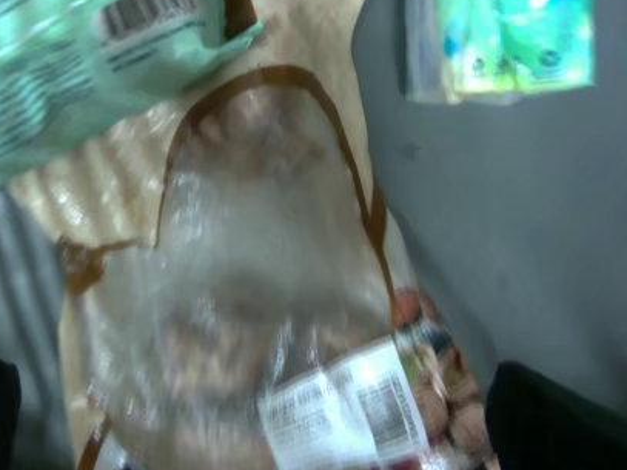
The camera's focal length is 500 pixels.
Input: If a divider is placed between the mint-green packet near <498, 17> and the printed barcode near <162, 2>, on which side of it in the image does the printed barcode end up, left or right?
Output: left
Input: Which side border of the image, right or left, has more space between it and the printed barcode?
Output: right
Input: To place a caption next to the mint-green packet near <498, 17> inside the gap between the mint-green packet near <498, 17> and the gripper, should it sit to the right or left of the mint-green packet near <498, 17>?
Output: left
